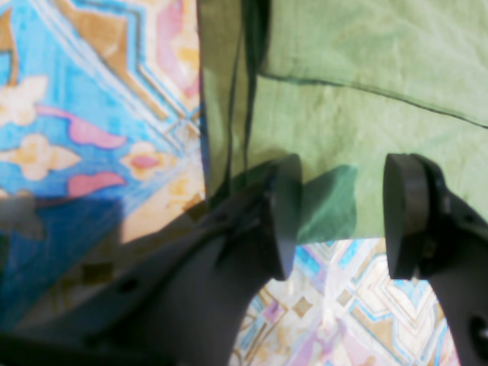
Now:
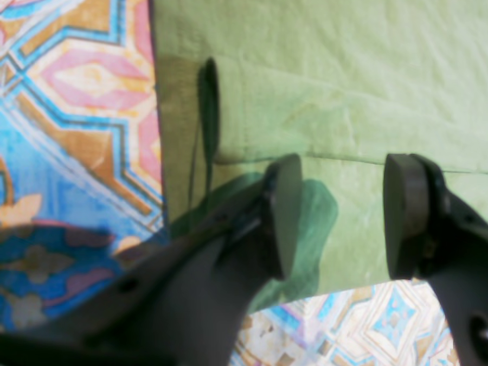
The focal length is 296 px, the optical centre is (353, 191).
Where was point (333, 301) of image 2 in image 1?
[356, 249]
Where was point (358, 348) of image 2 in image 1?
[378, 303]
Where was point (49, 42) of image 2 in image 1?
out of view
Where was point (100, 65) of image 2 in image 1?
out of view
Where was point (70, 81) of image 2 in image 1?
out of view
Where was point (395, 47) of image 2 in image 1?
out of view
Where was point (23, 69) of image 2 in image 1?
out of view
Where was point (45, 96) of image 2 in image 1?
out of view
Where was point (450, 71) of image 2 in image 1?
out of view
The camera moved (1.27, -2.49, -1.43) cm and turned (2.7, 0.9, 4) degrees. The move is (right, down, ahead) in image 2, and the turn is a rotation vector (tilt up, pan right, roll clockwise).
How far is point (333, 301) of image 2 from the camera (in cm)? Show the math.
In image 1: (356, 249)
Lens distortion: small
Without the rotation = (356, 249) rotated by (-2.7, -0.9, -4) degrees = (356, 263)
Parallax in y = 263 - 301 = -38 px
Pixels from centre = 263 - 191 = 72 px
Depth = (focal length * move down - pixels from centre * move ahead) / parallax = (296 * (-2.49) - 72 * (-1.43)) / (-38) = (-737.04 - (-102.96)) / (-38) = -634.08 / (-38) = 16.7 cm
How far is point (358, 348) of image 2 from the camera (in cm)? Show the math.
In image 1: (378, 303)
Lens distortion: small
Without the rotation = (378, 303) rotated by (-2.7, -0.9, -4) degrees = (382, 317)
Parallax in y = 317 - 348 = -31 px
Pixels from centre = 317 - 191 = 126 px
Depth = (focal length * move down - pixels from centre * move ahead) / parallax = (296 * (-2.49) - 126 * (-1.43)) / (-31) = (-737.04 - (-180.18)) / (-31) = -556.86 / (-31) = 18.0 cm
